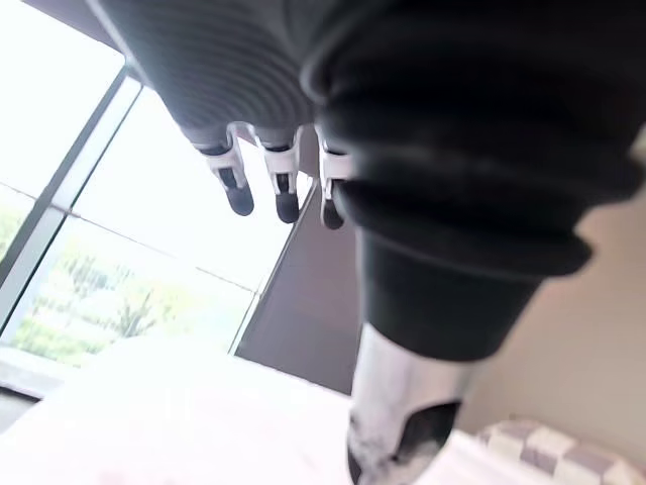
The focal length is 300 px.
**How far from the camera would you say the spot at (218,136) is? Measure in m. Format: JSON**
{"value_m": 0.11}

**What's the distance from my viewpoint to the spot at (191,37)? Measure in m. Format: JSON**
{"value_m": 0.06}

**Which one is closer to the lens, the spot at (256,65) or the spot at (332,466), in this image? Format: JSON**
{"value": "spot at (256,65)"}

**which one is more distant the spot at (186,423) or the spot at (355,449)
Format: JSON**
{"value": "spot at (186,423)"}

**At what distance from the camera does the spot at (451,408) appear? Measure in m. Format: JSON**
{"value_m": 0.06}

